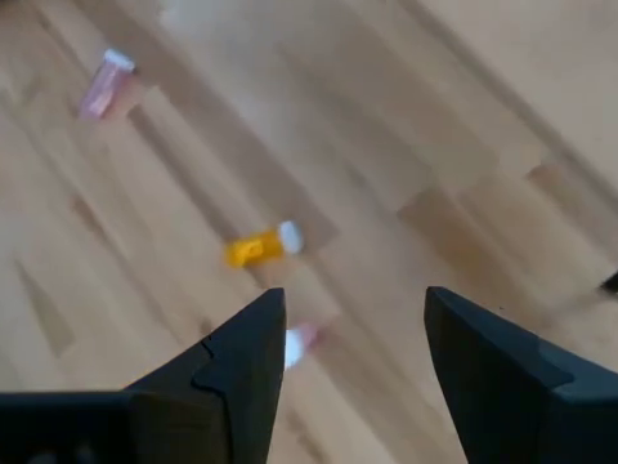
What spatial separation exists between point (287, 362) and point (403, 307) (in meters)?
0.110

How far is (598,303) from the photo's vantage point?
0.979 feet

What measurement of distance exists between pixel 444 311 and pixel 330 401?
0.287m

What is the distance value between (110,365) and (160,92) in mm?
268

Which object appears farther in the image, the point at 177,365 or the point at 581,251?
the point at 581,251

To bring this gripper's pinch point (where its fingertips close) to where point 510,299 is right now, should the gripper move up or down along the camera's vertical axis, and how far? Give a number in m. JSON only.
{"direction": "down", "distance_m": 0.033}

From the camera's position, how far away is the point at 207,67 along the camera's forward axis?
392mm

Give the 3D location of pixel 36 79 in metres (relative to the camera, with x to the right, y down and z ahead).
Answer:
(-0.287, -0.161, 0.447)

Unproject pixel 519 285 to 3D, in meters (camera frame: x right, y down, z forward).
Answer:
(0.162, 0.041, 0.313)

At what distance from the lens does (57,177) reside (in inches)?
17.07

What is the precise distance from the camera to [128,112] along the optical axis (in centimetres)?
41.4

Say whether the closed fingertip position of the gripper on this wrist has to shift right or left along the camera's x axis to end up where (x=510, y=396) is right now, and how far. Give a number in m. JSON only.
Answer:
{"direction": "right", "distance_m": 0.019}

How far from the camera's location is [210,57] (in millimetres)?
392

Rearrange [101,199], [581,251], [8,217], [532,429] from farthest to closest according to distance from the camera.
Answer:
1. [8,217]
2. [101,199]
3. [581,251]
4. [532,429]

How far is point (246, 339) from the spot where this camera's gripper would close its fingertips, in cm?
4.2

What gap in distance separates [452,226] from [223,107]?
0.752 ft

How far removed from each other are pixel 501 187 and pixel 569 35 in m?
0.127

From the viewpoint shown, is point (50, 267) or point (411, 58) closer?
point (411, 58)

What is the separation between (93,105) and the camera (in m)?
0.422

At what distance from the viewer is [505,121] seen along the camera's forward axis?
0.321 metres

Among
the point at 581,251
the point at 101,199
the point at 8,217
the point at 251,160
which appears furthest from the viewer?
the point at 8,217

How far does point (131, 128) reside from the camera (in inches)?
16.20

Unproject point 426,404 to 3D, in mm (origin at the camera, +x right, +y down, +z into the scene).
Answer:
(94, 137, 328)

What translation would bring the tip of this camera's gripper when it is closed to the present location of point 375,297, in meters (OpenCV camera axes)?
(0.041, 0.035, 0.234)

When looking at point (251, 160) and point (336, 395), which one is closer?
point (336, 395)

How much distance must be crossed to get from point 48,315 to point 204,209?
20.4 cm

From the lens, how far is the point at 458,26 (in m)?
0.333
